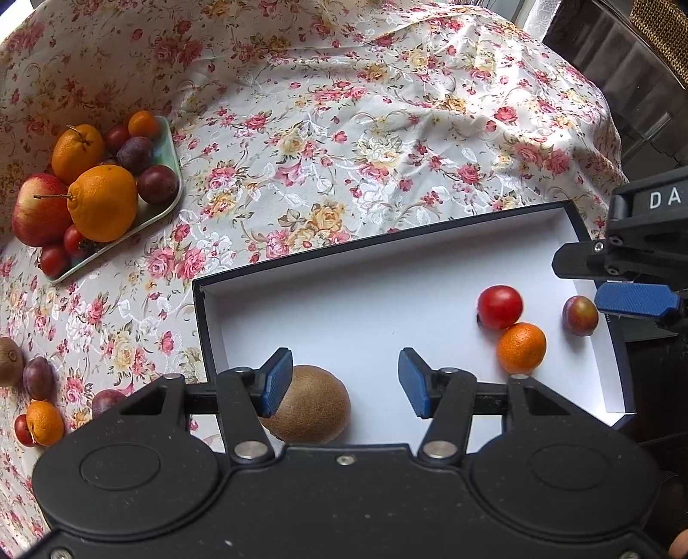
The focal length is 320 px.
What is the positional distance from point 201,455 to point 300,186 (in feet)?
0.790

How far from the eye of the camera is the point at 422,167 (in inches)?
10.92

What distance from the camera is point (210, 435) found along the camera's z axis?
20.2cm

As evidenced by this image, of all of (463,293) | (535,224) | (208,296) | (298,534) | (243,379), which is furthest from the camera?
(535,224)

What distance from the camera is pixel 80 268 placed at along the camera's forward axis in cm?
23.4

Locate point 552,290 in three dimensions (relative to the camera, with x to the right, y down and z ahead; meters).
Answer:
(0.189, 0.010, 0.251)

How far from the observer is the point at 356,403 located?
216mm

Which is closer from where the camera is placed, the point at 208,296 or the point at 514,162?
the point at 208,296

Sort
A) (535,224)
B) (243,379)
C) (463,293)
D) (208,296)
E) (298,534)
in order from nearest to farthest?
(298,534), (243,379), (208,296), (463,293), (535,224)

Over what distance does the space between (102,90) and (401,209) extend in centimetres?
33.8

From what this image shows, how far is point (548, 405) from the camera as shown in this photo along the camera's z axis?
7.6 centimetres

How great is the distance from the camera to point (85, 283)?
0.754 feet

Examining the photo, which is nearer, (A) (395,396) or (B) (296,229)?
(A) (395,396)

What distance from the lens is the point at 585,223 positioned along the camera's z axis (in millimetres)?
281

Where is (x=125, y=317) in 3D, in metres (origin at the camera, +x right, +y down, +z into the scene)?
(-0.187, 0.031, 0.223)

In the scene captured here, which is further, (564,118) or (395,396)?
(564,118)

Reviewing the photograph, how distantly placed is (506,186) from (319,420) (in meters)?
0.270

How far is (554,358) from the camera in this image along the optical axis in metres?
0.234

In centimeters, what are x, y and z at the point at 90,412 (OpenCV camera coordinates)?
(-22.3, 11.4, 19.4)

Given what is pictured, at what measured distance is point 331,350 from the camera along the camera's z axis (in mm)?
225

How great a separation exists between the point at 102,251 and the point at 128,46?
214 millimetres

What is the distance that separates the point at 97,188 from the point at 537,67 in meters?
0.504

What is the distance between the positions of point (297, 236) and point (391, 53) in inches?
11.33
